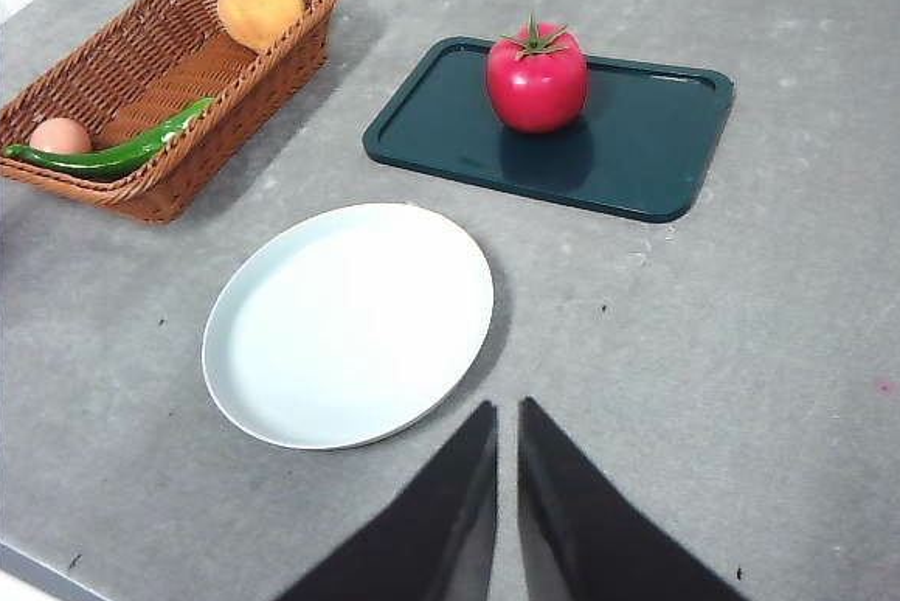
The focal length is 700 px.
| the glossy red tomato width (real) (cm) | 7.6 |
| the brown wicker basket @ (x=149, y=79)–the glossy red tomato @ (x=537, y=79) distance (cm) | 38.6 |
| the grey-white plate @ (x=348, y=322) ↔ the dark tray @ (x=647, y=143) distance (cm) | 25.3 |
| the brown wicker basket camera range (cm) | 65.1 |
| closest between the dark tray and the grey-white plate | grey-white plate |
